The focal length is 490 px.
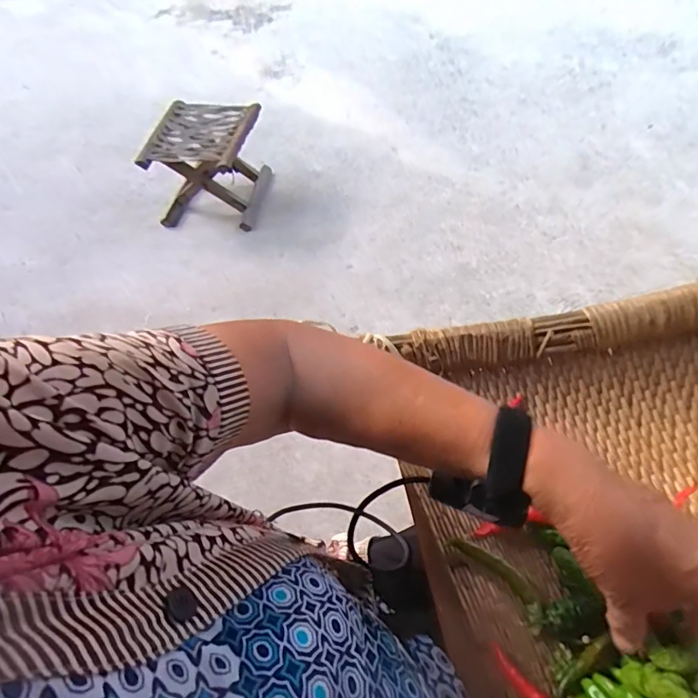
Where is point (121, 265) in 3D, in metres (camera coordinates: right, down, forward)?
(-0.581, -0.212, 1.266)

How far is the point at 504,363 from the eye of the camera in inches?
17.75

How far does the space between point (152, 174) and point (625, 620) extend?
4.684ft

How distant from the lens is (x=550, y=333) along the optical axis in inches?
17.36

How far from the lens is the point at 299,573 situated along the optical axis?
25.4cm

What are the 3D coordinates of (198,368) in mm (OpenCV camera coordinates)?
(-80, 10, 264)

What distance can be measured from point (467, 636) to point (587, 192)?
4.465 feet

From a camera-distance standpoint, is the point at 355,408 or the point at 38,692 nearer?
the point at 38,692

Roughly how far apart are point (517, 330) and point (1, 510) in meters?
0.39

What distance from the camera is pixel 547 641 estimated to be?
0.35 metres

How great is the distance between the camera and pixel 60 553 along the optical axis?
181mm

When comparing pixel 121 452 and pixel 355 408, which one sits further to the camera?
pixel 355 408

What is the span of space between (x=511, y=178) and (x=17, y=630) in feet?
5.05

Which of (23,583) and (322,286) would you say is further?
(322,286)

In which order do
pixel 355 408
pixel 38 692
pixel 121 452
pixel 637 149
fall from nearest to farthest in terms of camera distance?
pixel 38 692 → pixel 121 452 → pixel 355 408 → pixel 637 149

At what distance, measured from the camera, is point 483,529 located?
1.255ft

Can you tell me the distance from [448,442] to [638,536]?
0.11 m

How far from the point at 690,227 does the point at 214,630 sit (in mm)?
1512

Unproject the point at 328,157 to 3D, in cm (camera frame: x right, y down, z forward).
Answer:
(-6.0, -57.4, 148.8)

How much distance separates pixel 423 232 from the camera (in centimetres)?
131.1

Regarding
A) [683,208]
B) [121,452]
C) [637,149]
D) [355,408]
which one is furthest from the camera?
[637,149]

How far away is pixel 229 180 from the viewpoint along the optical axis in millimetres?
1190

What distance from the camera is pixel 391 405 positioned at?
0.31m
